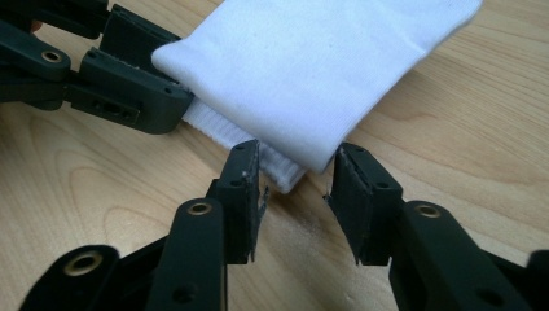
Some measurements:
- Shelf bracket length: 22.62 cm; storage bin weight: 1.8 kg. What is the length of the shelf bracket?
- The shelf bracket is 22.62 cm long.
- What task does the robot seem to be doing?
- Handling or folding a fabric item
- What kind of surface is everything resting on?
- It is resting on a light brown, wood-look surface.
- From the camera, how far is the cloth near (311, 71) (mm)?
- 95 mm
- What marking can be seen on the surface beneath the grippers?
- It has a wood grain pattern with curved lines.
